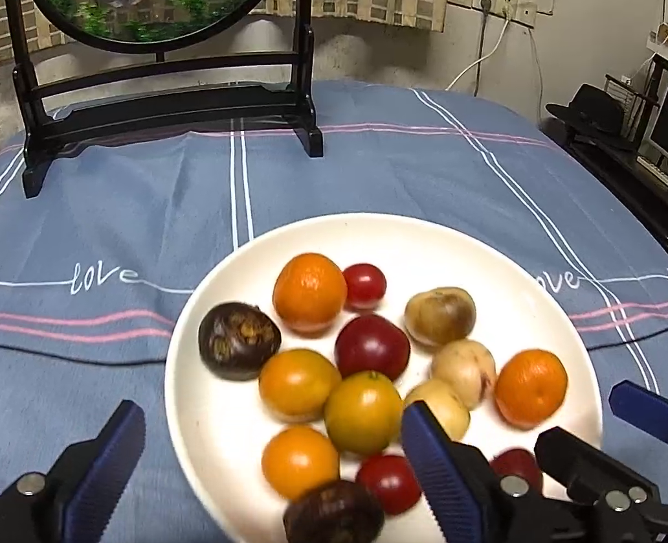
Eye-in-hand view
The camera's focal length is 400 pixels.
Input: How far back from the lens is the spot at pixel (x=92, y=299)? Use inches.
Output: 9.6
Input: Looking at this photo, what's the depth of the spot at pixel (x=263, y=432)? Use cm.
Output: 19.4
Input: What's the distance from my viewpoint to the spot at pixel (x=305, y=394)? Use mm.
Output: 181
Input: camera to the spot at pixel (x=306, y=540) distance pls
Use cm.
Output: 12.7
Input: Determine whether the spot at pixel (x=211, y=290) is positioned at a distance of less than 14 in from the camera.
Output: Yes
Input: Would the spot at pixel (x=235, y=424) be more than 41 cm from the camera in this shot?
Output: No
